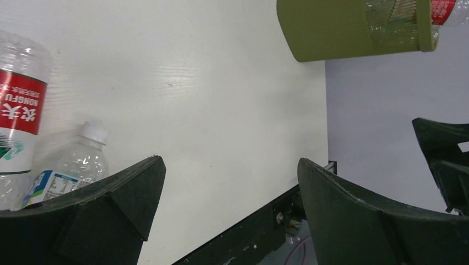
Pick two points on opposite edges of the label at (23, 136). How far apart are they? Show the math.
Real span ~ 9.1 cm
Opposite edges: (23, 75), (23, 173)
Span in the image = 173 - 75 = 98 px
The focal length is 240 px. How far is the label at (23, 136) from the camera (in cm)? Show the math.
Distance from the camera = focal length * real span / span in the image = 240 * 9.1 / 98 = 22.3 cm
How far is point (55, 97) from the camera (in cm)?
28.2
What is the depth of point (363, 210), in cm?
7.1
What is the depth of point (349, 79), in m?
0.796
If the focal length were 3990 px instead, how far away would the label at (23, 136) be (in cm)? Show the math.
Distance from the camera = focal length * real span / span in the image = 3990 * 9.1 / 98 = 370.5 cm
